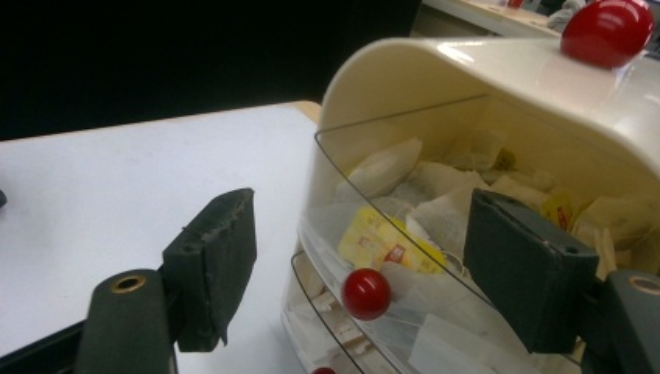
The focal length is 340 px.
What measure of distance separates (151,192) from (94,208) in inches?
1.88

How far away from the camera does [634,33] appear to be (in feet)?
0.371

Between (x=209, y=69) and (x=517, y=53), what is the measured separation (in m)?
0.885

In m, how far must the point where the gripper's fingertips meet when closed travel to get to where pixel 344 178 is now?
0.049

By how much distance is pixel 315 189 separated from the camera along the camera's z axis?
0.522 feet

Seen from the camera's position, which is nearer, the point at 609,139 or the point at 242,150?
the point at 609,139

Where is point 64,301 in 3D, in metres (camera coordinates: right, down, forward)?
(-0.180, 0.078, 0.228)

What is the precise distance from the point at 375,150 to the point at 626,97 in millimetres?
98

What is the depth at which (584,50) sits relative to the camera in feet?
0.393

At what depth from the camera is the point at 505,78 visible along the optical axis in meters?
0.088

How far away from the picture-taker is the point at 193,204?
320 millimetres

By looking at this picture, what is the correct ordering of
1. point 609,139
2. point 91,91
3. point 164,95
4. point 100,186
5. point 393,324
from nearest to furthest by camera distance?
point 609,139 < point 393,324 < point 100,186 < point 91,91 < point 164,95

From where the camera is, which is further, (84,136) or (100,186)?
(84,136)

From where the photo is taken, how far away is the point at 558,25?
128.5cm

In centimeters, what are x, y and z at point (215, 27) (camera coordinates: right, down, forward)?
(-27.8, -38.9, 82.2)

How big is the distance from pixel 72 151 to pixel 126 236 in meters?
0.138

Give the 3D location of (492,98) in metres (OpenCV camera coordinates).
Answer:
(0.107, -0.058, 0.222)

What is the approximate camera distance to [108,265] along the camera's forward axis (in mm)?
254

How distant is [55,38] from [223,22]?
0.343m

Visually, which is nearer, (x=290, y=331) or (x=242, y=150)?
(x=290, y=331)

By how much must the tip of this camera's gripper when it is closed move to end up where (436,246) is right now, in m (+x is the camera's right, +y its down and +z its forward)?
(0.033, 0.017, 0.019)

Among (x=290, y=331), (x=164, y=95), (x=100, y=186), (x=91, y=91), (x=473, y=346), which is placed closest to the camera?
(x=473, y=346)

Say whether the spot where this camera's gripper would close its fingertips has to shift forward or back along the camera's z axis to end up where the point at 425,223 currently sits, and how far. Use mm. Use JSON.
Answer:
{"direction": "forward", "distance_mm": 31}

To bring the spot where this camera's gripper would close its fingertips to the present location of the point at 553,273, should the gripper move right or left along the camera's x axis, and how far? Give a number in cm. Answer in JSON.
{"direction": "right", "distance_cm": 3.5}

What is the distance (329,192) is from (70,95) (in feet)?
2.655

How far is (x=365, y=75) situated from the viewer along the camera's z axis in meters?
0.130

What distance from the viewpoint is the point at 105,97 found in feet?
2.494
